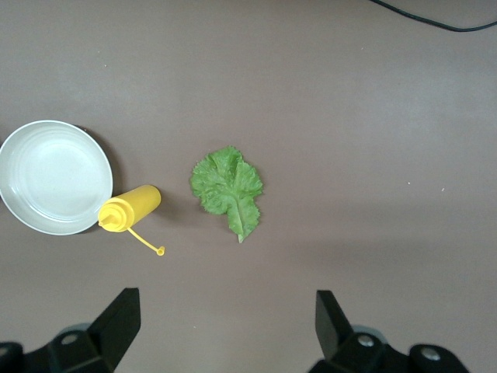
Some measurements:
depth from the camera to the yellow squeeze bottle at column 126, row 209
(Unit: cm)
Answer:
It's 40.0 centimetres away.
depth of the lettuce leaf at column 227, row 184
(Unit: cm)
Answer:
It's 52.3 centimetres away.
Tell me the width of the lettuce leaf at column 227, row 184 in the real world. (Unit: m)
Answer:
I'd put it at 0.143 metres.
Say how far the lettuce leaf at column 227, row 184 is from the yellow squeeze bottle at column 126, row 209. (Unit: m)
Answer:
roughly 0.179 metres
